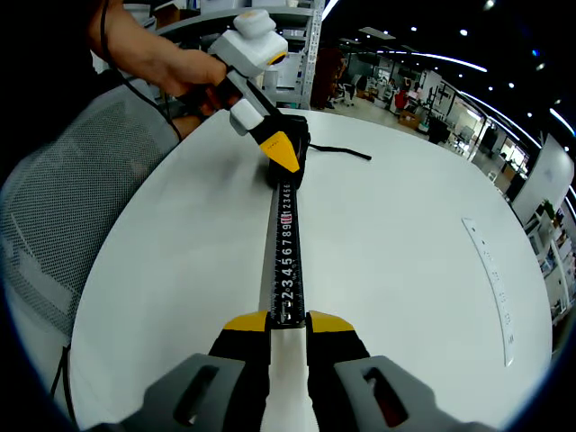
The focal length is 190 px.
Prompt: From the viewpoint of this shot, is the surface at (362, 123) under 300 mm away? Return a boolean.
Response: False

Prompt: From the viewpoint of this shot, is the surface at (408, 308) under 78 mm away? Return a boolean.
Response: False

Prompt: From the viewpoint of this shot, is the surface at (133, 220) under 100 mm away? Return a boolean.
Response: False

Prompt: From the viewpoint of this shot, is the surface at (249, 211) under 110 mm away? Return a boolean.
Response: False

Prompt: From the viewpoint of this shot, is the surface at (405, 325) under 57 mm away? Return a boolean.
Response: False

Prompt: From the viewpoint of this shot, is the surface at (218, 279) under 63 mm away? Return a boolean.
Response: False

